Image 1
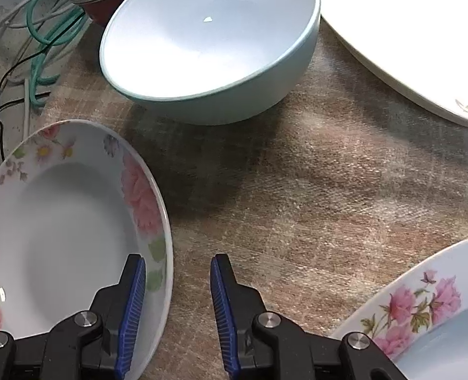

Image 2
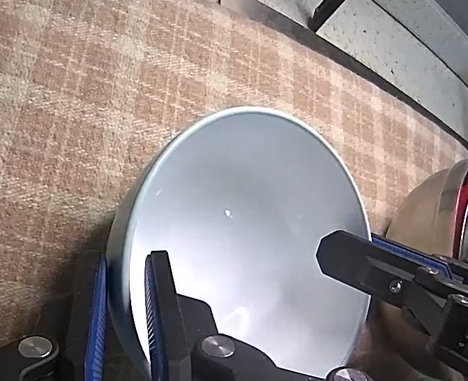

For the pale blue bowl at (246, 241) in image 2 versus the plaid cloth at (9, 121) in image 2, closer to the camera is the plaid cloth.
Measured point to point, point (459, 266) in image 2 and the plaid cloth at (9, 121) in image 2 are 7.8 inches apart.
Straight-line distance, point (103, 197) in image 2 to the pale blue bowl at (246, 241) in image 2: 2.4 inches.
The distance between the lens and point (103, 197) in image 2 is 6.6 inches.
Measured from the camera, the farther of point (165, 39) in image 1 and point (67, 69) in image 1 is point (67, 69) in image 1.
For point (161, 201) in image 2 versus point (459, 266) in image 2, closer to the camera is point (161, 201) in image 2.
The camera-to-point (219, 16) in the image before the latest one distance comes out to 5.9 inches.
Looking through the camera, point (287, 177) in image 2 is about 6.8 inches away.
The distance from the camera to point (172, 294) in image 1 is 5.8 inches.
